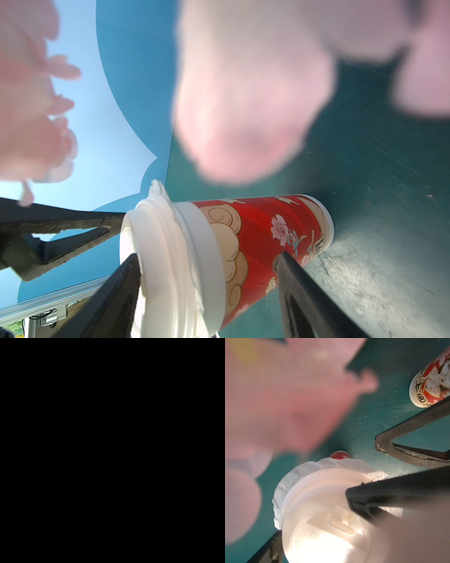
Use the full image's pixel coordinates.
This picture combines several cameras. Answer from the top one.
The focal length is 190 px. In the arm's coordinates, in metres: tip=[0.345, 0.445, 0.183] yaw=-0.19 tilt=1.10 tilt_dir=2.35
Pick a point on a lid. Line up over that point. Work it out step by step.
Lid: at (164, 263)
Going straight down, the gripper lands at: (203, 271)
Error right in the picture ≈ -0.005 m
Error up in the picture ≈ 0.006 m
Picture right, in the arm's axes = (cos(yaw), sin(yaw)) = (cos(-0.19), sin(-0.19)) = (0.982, -0.189)
Picture up, in the arm's axes = (-sin(yaw), cos(yaw)) = (0.189, 0.982)
Move = error right × picture right + error up × picture up = -0.005 × (0.982, -0.189) + 0.006 × (0.189, 0.982) = (-0.004, 0.007) m
New position = tip + move = (0.345, 0.445) + (-0.004, 0.007) = (0.341, 0.452) m
Distance to move = √((-0.004)² + 0.007²) = 0.008 m
Lined up already (within 0.02 m)? 0.008 < 0.02, so yes
